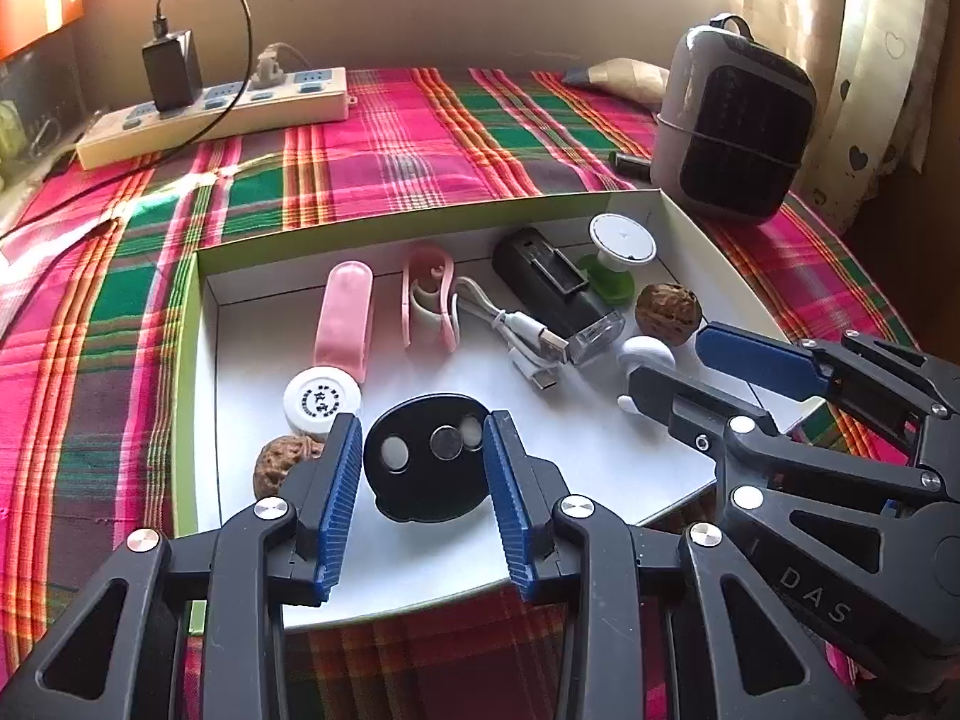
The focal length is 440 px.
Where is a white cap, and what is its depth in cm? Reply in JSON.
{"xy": [320, 392], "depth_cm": 14.2}
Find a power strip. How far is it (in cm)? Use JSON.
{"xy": [308, 98], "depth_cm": 30.7}
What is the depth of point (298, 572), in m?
0.066
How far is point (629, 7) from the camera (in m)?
0.429
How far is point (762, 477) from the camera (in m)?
0.072
